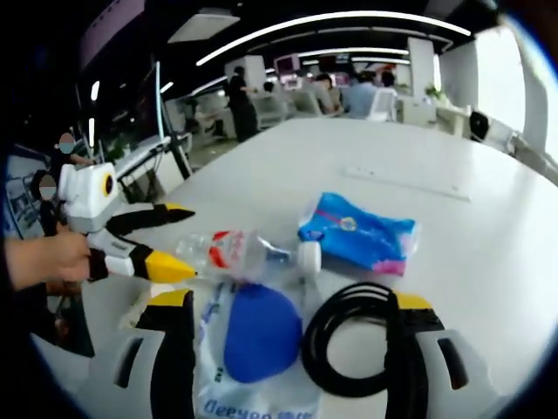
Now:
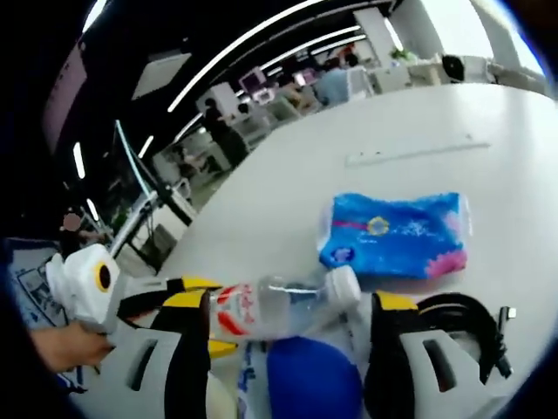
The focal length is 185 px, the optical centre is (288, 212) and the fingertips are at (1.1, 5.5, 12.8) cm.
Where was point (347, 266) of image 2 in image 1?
[317, 244]
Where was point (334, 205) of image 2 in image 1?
[321, 198]
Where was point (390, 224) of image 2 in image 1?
[357, 226]
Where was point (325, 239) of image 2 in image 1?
[307, 220]
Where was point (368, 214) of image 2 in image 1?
[344, 213]
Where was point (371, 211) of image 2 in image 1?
[347, 212]
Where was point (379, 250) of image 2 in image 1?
[343, 240]
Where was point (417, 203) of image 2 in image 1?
[383, 219]
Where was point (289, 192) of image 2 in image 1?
[288, 177]
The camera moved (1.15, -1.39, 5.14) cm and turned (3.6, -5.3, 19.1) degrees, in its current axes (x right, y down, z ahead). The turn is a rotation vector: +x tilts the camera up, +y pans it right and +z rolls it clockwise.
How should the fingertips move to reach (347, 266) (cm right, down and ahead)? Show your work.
Match in image 1: (317, 244)
Lens distortion: too large to triangulate
Estimated depth ≈ 12.6 cm
Right of the camera ≈ 4.3 cm
Down from the camera ≈ 3.9 cm
Offset = (right, down, depth) − fingertips = (4.3, 3.9, 12.6) − (1.1, 5.5, 12.8) = (3.2, -1.6, -0.2) cm
Between the fingers? maybe
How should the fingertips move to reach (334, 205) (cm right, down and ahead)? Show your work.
Match in image 1: (321, 198)
Lens distortion: small
Without the rotation = (321, 198) rotated by (-3.6, 5.3, -19.1) degrees = (334, 196)
Parallax in y = 196 − 205 = -9 px, too small to triangulate
Estimated depth ≈ 16.8 cm
Right of the camera = (x − centre x) × depth / focal length = (334 − 288) × 16.8 / 185 = 4.2 cm
Down from the camera = (y − centre y) × depth / focal length = (205 − 212) × 16.8 / 185 = -0.6 cm
Offset = (right, down, depth) − fingertips = (4.2, -0.6, 16.8) − (1.1, 5.5, 12.8) = (3.1, -6.1, 4.0) cm
Between the fingers? no
